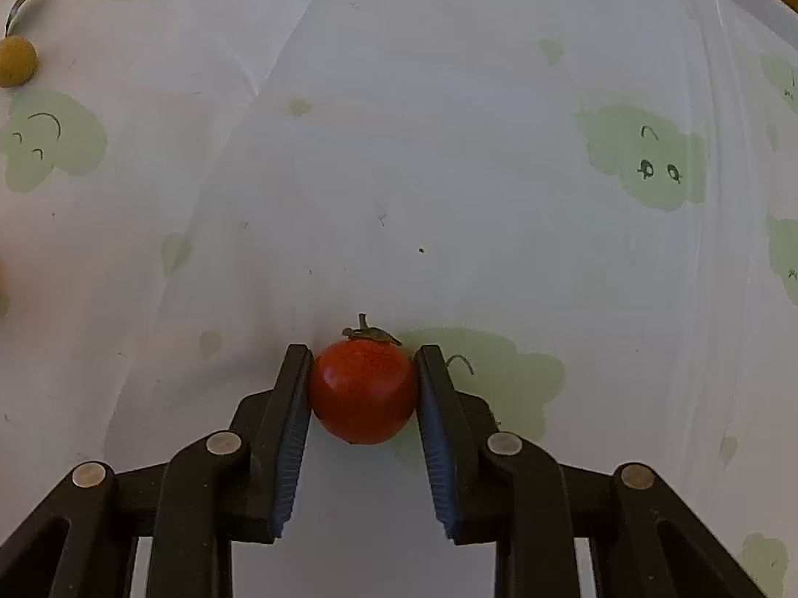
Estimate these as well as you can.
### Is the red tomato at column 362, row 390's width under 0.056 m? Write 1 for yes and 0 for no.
1

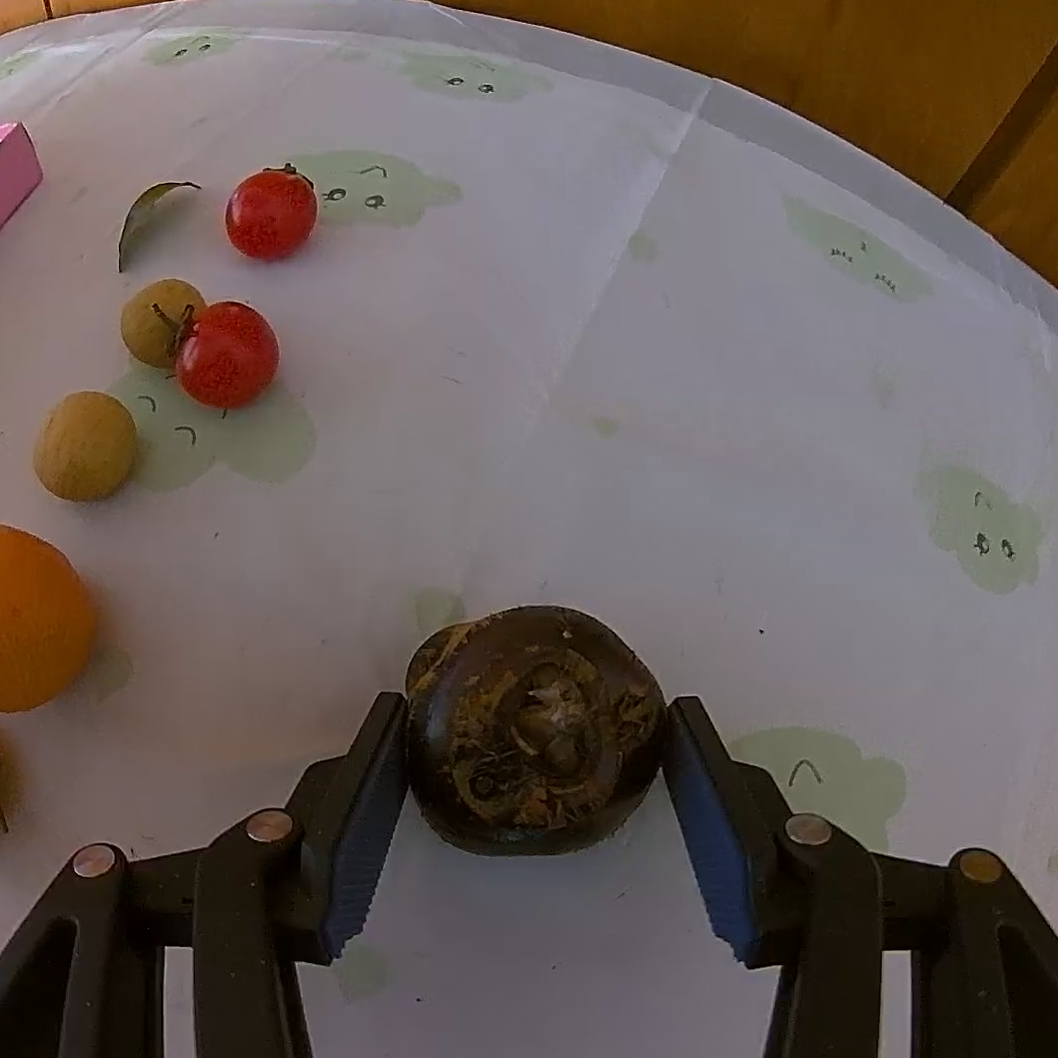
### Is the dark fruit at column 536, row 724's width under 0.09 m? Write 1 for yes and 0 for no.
1

